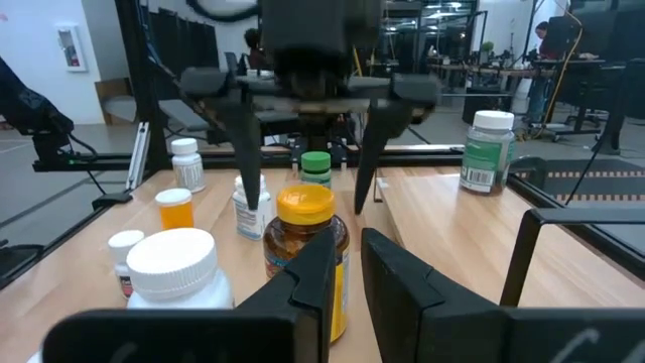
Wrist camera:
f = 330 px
With the gripper as reference, the orange vial near (173, 200) sits to the left.
With the gripper as reference, the bottle near (179, 280) sits to the left.
For the arm to point straight at the bottle near (179, 280), its up/down shift in the gripper's own frame is 6.2 centimeters down.
From where the picture was taken, the orange vial near (173, 200) is about 42.6 centimeters away.
